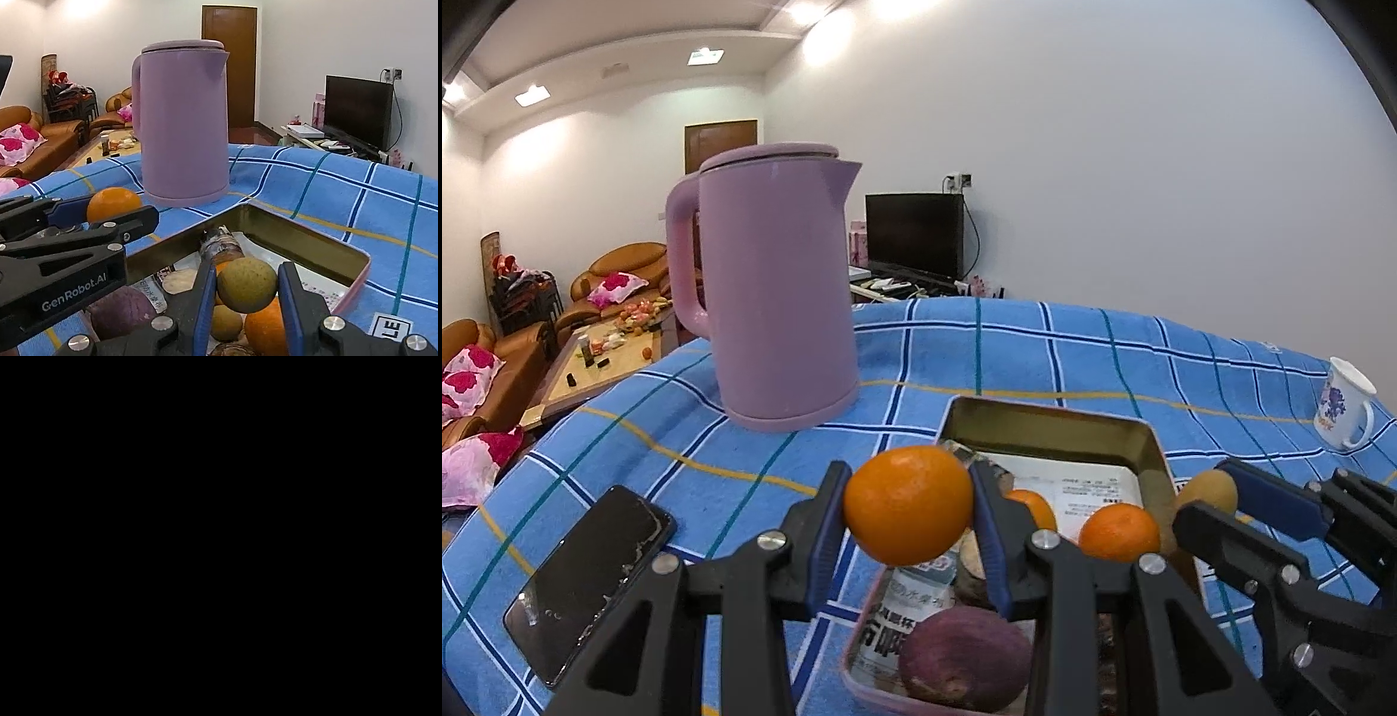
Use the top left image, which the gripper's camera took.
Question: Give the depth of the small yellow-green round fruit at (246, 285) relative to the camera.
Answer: The small yellow-green round fruit at (246, 285) sits about 0.11 m away.

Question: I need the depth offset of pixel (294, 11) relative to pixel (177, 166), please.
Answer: Pixel (294, 11) is 2.45 m farther back.

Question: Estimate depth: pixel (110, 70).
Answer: That's 3.91 m.

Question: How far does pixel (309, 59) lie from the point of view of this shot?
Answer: Roughly 2.65 m.

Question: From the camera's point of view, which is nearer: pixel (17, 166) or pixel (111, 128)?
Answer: It's pixel (17, 166).

